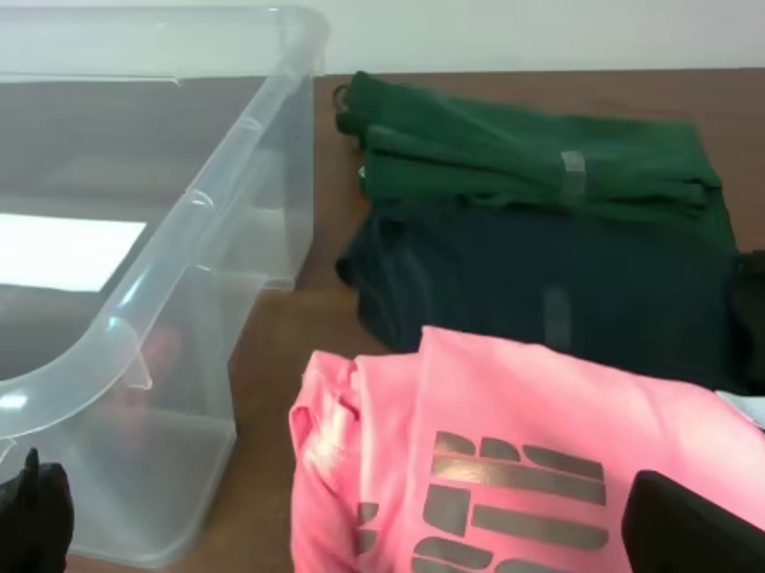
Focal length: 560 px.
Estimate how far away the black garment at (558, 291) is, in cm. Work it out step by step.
Real size ≈ 20.5 cm
Endpoints: (338, 264), (728, 312)
Apparent size = √((728 - 338)² + (312 - 264)²) = 393 px
Depth = focal length · real size / apparent size = 560 · 20.5 / 393 = 29.2 cm
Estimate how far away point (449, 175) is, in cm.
36.7
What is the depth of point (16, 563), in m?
0.078
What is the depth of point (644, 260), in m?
0.299
